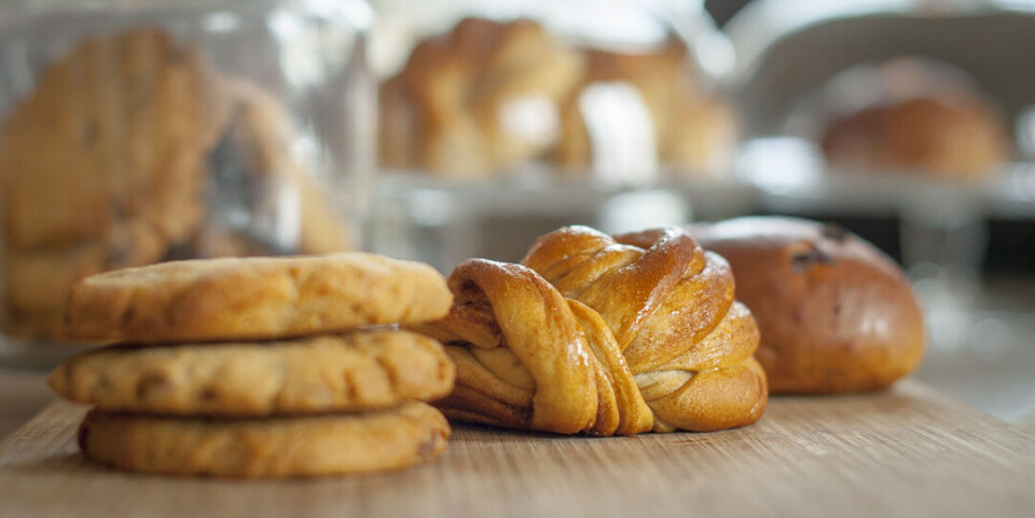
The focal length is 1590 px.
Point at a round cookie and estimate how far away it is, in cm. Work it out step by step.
Position in the image: (260, 376)
Endpoints: (50, 382), (451, 369)
Size in pixels = √((451 - 50)² + (382 - 369)²) = 401 px
True size ≈ 8.5 cm
Distance = focal length × true size / size in pixels = 1590 × 8.5 / 401 = 33.7 cm
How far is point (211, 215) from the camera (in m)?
0.497
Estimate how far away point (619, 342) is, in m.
0.388
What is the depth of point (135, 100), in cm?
49.9
